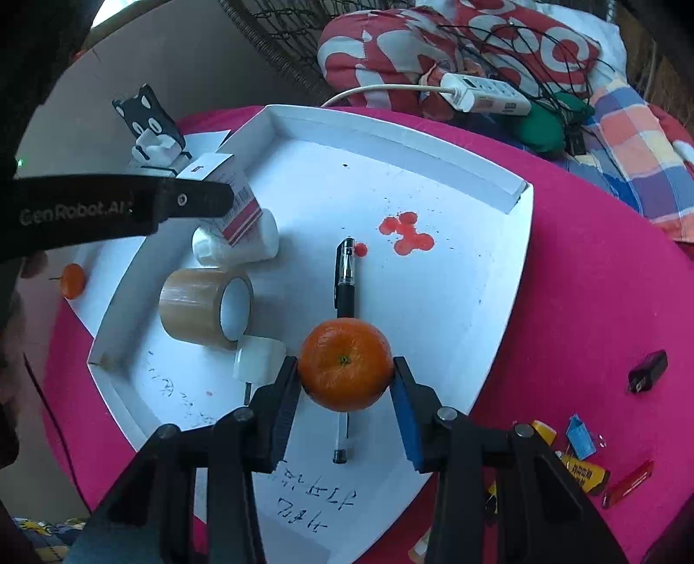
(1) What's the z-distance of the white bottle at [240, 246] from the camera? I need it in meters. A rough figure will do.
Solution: Estimated at 0.16 meters.
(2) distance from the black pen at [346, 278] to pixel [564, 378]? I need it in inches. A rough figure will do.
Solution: I'd say 7 inches.
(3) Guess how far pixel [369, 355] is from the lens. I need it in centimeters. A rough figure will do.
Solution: I'd say 10 centimeters.
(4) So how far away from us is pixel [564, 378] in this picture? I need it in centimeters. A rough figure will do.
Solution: Depth: 13 centimeters.
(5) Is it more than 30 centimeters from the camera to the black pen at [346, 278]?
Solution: No.
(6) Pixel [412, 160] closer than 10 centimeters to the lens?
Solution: No.
